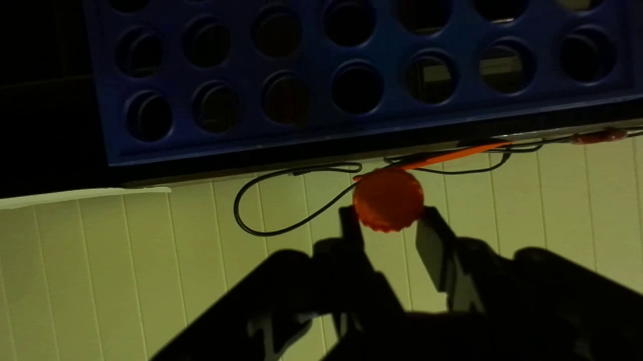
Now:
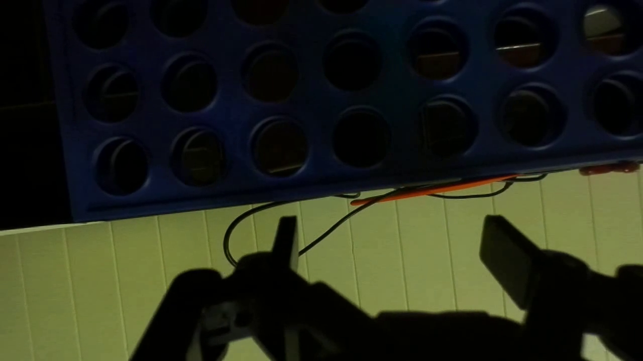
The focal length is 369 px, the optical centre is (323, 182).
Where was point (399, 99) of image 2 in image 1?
[391, 53]
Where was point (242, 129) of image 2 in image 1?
[253, 82]
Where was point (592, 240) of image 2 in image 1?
[586, 212]
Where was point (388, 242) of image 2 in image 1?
hidden
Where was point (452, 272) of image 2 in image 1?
hidden
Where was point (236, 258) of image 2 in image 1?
[243, 231]
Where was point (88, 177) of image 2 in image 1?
[120, 125]
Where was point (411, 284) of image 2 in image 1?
[411, 254]
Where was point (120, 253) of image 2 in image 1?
[133, 228]
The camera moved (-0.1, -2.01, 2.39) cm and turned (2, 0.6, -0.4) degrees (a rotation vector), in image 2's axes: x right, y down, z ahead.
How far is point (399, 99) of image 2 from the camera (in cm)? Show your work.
In image 1: (391, 53)
Lens distortion: small
With the camera's turn undone = (391, 53) rotated by (-2, -0.6, 0.4) degrees = (387, 68)
Shift in y = 68 − 99 = -31 px
Pixels from centre = 68 − 182 = -114 px
Depth = (focal length × move down − pixels from centre × move ahead) ÷ shift = (369 × (-2.01) − (-114) × 2.39) ÷ (-31) = (-741.69 − (-272.46)) ÷ (-31) = -469.23 ÷ (-31) = 15.1 cm
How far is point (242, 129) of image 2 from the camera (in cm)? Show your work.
In image 1: (253, 82)
Lens distortion: small
With the camera's turn undone = (253, 82) rotated by (-2, -0.6, 0.4) degrees = (250, 95)
Shift in y = 95 − 129 = -34 px
Pixels from centre = 95 − 182 = -87 px
Depth = (focal length × move down − pixels from centre × move ahead) ÷ shift = (369 × (-2.01) − (-87) × 2.39) ÷ (-34) = (-741.69 − (-207.93)) ÷ (-34) = -533.76 ÷ (-34) = 15.7 cm
